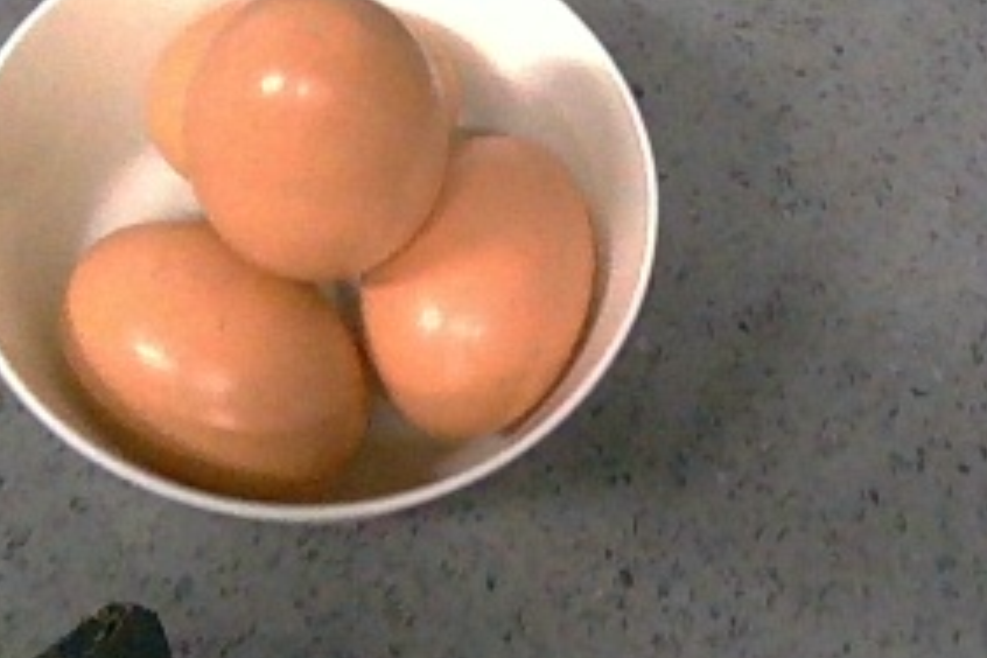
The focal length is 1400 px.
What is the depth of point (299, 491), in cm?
23.4
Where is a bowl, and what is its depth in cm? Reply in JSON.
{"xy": [57, 166], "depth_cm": 25.1}
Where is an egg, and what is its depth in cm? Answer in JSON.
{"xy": [477, 313], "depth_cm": 23.4}
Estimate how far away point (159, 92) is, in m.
0.256
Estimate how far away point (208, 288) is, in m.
0.230
